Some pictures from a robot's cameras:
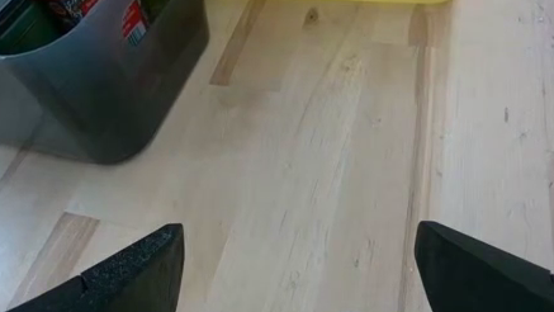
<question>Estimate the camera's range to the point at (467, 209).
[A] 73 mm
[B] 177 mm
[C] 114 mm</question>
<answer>[B] 177 mm</answer>
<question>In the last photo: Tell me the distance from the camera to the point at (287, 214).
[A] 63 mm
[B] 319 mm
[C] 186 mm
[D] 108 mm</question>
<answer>[C] 186 mm</answer>
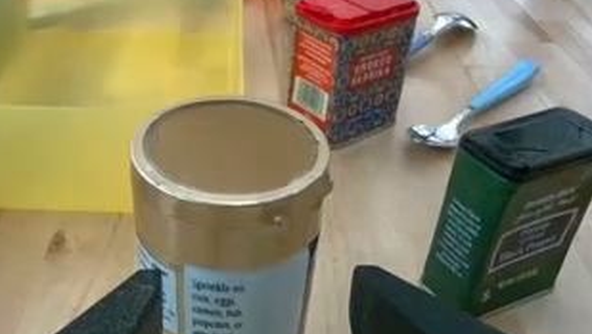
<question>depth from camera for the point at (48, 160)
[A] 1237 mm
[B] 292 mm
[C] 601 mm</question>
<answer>[B] 292 mm</answer>
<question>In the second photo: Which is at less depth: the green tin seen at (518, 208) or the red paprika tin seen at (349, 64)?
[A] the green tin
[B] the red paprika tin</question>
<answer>[A] the green tin</answer>
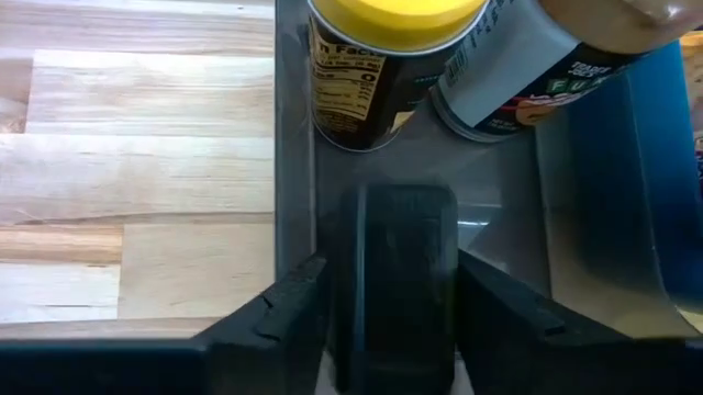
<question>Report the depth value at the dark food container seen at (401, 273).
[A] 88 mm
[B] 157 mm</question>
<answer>[A] 88 mm</answer>
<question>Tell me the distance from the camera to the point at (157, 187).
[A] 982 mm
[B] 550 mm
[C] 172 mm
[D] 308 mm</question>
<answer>[C] 172 mm</answer>
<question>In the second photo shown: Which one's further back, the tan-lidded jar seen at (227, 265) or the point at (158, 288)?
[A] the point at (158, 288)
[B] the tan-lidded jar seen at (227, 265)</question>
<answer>[B] the tan-lidded jar seen at (227, 265)</answer>
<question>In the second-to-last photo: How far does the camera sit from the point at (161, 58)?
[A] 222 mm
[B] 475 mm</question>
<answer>[B] 475 mm</answer>
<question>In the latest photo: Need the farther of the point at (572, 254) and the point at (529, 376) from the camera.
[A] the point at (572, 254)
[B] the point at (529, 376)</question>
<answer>[A] the point at (572, 254)</answer>
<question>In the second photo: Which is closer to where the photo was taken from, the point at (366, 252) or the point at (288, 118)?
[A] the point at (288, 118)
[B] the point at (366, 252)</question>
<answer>[A] the point at (288, 118)</answer>
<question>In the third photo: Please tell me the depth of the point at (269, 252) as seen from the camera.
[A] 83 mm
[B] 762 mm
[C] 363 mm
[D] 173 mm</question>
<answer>[D] 173 mm</answer>
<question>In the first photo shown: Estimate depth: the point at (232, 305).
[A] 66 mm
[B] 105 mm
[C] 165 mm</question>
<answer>[C] 165 mm</answer>
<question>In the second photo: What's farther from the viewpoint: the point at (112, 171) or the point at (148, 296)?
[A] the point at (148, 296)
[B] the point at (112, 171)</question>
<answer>[B] the point at (112, 171)</answer>
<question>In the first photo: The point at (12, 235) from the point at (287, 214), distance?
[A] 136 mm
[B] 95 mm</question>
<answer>[A] 136 mm</answer>
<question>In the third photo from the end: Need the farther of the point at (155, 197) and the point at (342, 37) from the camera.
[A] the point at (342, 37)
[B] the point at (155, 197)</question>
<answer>[A] the point at (342, 37)</answer>
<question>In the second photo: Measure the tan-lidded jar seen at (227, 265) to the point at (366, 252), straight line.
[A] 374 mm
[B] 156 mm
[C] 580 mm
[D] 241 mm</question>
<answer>[B] 156 mm</answer>
